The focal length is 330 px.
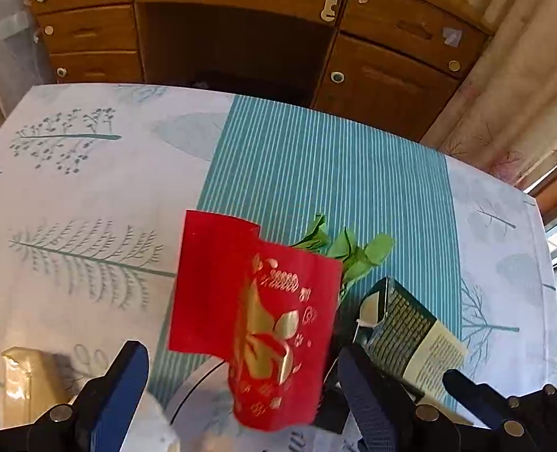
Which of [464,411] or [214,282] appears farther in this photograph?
[464,411]

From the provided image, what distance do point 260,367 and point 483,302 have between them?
8.78 inches

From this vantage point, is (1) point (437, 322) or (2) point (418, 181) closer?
(1) point (437, 322)

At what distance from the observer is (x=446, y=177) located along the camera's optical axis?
1.000 ft

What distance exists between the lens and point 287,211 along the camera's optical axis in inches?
9.73

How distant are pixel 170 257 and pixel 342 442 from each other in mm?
171

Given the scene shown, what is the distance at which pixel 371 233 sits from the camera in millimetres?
251

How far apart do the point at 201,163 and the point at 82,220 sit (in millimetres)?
105

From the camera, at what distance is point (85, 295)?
0.189 m

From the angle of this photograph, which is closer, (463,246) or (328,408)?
(328,408)

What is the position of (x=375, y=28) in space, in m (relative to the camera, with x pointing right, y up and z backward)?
(0.227, 0.450, -0.617)

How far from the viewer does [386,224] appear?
259mm

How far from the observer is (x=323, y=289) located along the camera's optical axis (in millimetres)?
141

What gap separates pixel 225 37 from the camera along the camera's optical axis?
703mm

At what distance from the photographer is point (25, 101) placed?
0.880 feet

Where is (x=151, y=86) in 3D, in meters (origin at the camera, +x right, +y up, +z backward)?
(-0.124, 0.147, -0.294)

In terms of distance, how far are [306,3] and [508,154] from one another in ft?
1.675

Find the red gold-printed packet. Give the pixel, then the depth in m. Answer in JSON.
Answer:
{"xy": [255, 322], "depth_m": 0.132}
